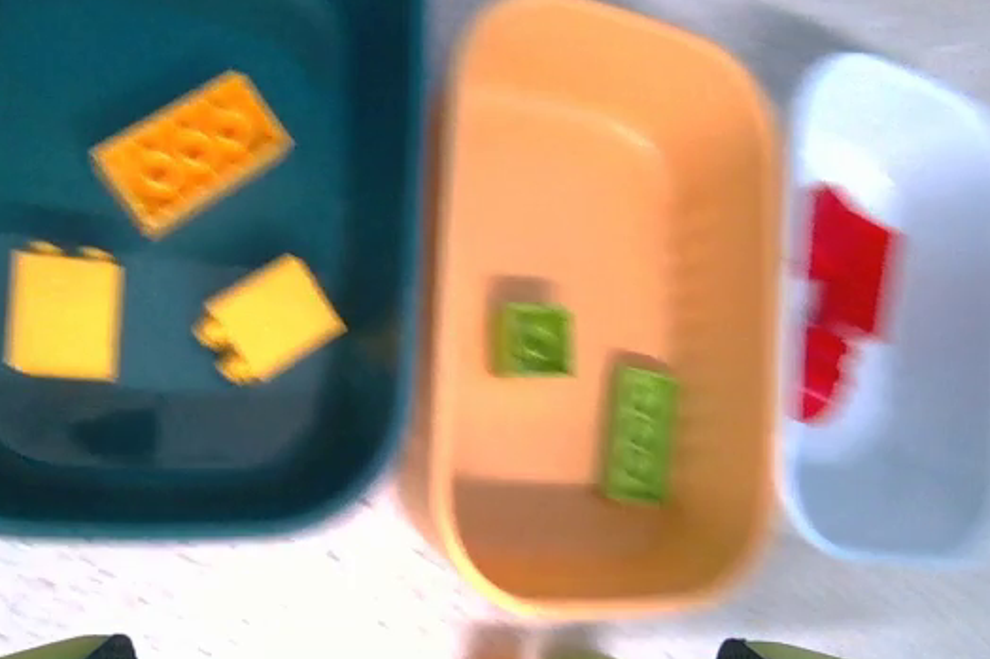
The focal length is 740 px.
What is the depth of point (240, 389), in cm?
29.6
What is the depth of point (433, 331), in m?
0.266
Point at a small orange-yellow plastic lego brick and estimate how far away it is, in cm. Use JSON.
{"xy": [178, 161], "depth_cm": 27.0}
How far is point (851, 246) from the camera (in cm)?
39.9
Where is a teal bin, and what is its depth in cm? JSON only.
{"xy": [19, 59], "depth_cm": 27.0}
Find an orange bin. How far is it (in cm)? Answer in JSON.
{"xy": [611, 170], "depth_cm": 36.9}
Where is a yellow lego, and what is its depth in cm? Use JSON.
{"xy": [65, 299], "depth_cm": 24.4}
